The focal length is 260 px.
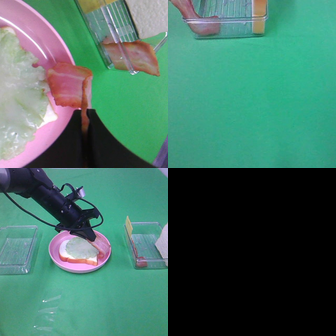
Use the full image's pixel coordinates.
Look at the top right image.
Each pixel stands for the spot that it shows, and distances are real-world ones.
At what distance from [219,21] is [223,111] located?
13.5cm

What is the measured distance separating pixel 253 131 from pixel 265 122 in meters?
0.019

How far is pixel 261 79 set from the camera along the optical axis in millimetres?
377

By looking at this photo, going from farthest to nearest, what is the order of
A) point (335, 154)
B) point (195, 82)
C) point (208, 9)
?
point (208, 9) > point (195, 82) > point (335, 154)

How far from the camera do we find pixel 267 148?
32.3 cm

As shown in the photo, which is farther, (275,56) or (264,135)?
(275,56)

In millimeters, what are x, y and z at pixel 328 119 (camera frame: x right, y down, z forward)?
(98, 45, 335)

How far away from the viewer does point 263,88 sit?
36.9 cm

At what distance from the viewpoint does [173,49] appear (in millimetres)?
422

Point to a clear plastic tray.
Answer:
(224, 20)

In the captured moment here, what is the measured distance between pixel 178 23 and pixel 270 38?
0.163 meters

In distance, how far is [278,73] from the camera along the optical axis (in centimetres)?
38.0

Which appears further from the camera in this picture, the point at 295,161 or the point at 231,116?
the point at 231,116

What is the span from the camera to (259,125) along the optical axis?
0.340 metres

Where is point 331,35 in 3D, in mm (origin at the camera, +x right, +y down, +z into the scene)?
(126, -76, 407)

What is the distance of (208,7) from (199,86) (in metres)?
0.164

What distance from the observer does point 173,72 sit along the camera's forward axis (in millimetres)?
397

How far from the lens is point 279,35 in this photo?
417 mm
